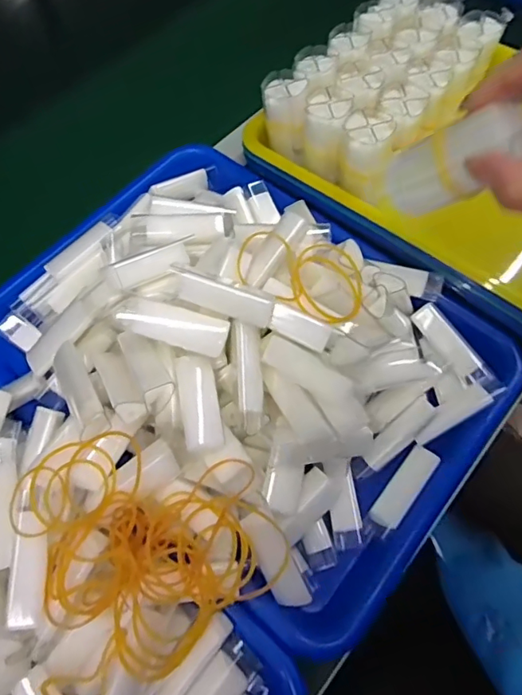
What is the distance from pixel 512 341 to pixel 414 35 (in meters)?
0.26

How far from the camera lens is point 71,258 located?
35.8 cm

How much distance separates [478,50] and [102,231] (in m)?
0.33

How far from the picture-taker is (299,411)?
30.3 cm

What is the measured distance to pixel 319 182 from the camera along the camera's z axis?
1.309 feet

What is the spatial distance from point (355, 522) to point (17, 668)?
0.20m

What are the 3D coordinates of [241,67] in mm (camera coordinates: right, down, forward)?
(-28, -409, 701)

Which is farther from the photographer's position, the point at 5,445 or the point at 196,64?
the point at 196,64

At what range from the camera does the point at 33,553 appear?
0.27 metres

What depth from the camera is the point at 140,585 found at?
10.11 inches

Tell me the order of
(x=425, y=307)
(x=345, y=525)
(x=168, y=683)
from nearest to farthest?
(x=168, y=683), (x=345, y=525), (x=425, y=307)

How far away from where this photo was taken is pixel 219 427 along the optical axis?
0.29 metres

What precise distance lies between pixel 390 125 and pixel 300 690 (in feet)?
1.17

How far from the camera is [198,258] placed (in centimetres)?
33.5

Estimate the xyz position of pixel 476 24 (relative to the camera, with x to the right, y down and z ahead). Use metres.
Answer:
(0.176, -0.266, 0.405)

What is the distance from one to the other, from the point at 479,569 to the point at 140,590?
0.28 metres

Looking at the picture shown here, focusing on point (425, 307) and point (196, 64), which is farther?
point (196, 64)

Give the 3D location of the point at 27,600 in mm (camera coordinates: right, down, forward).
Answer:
(-119, 127, 262)

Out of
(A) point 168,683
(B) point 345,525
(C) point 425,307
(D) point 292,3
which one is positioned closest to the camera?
(A) point 168,683

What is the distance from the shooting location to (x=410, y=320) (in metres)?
0.38

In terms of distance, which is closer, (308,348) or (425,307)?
(308,348)

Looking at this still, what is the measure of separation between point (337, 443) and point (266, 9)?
0.64m

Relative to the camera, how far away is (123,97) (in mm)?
695
